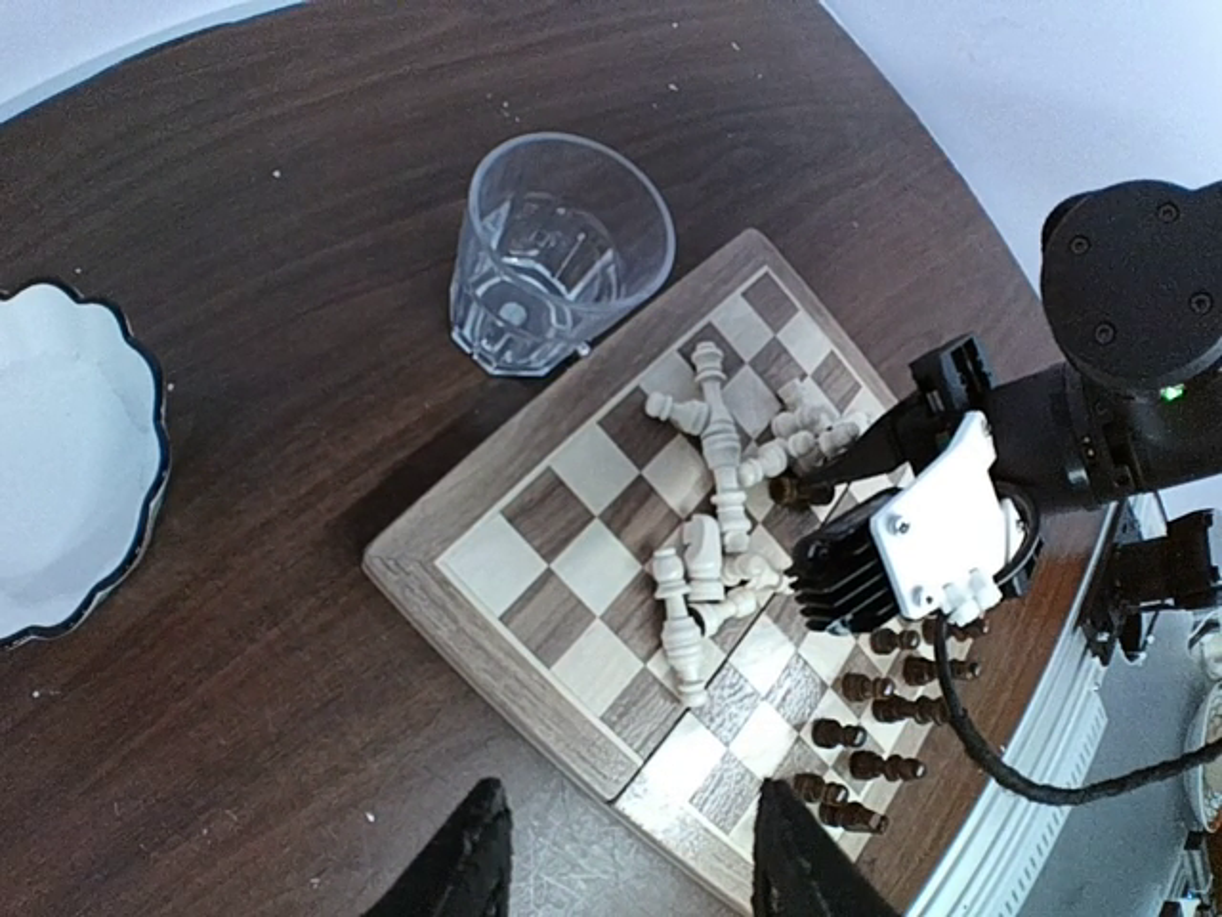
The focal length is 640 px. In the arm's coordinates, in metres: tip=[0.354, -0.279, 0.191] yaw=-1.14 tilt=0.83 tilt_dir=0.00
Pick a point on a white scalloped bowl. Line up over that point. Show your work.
White scalloped bowl: at (83, 402)
Spot straight below the gripper: (456, 723)
Error right in the image ≈ -0.180 m
Error up in the image ≈ 0.112 m
Image right, in the arm's axes = (cos(yaw), sin(yaw)) = (cos(-1.14), sin(-1.14)) = (0.418, -0.909)
Image up, in the arm's axes = (-sin(yaw), cos(yaw)) = (0.909, 0.418)
Move = error right × image right + error up × image up = -0.180 × (0.418, -0.909) + 0.112 × (0.909, 0.418) = (0.027, 0.210) m
Target = tip + move = (0.354, -0.279) + (0.027, 0.210) = (0.381, -0.069) m
Length of the move = √(0.027² + 0.210²) = 0.212 m
Lined up before the move (within 0.02 m)? 0.212 ≥ 0.02, so no
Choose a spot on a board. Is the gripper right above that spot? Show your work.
Board: at (516, 564)
Spot straight below the gripper: (456, 723)
Error right in the image ≈ 0.017 m
Error up in the image ≈ 0.066 m
Image right, in the arm's axes = (cos(yaw), sin(yaw)) = (cos(-1.14), sin(-1.14)) = (0.418, -0.909)
Image up, in the arm's axes = (-sin(yaw), cos(yaw)) = (0.909, 0.418)
Move = error right × image right + error up × image up = 0.017 × (0.418, -0.909) + 0.066 × (0.909, 0.418) = (0.067, 0.012) m
Target = tip + move = (0.354, -0.279) + (0.067, 0.012) = (0.421, -0.267) m
Length of the move = √(0.067² + 0.012²) = 0.068 m
Lined up (within 0.02 m)? 0.068 ≥ 0.02, so no
